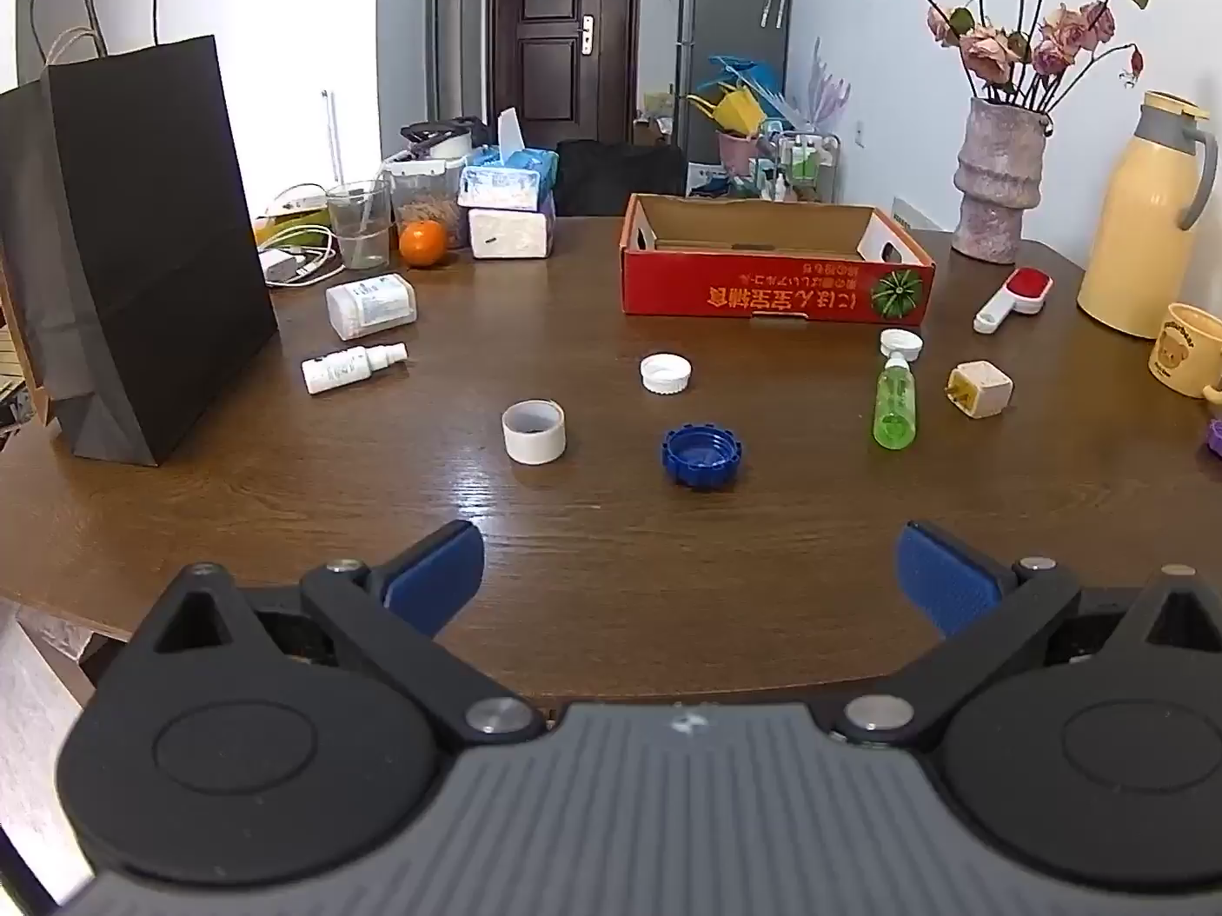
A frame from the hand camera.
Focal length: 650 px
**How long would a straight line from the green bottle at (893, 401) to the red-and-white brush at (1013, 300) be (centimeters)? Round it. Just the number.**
34

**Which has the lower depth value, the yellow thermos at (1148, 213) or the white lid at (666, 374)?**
white lid

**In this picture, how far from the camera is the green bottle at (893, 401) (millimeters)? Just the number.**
492

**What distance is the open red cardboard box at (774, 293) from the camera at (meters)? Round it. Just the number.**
0.65

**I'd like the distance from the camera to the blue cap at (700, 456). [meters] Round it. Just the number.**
0.45

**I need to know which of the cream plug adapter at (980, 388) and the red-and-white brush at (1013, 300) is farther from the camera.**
red-and-white brush

